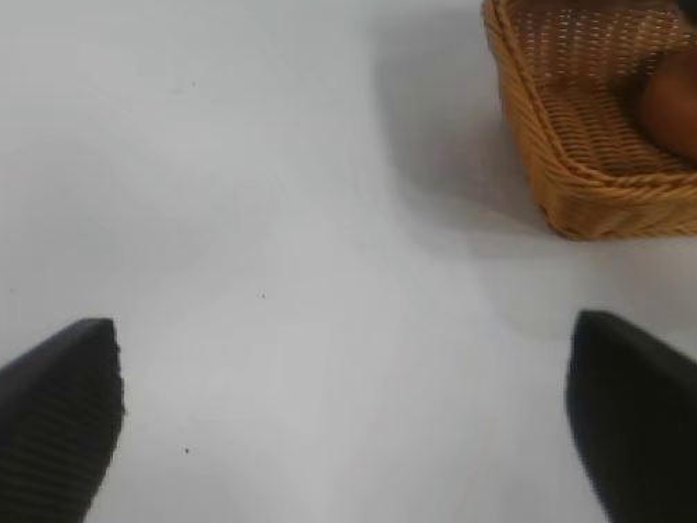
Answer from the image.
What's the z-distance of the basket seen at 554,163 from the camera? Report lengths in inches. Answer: 15.2
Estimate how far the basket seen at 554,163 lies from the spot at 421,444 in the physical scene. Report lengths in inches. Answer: 6.5
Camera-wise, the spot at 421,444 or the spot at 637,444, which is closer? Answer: spot at 637,444
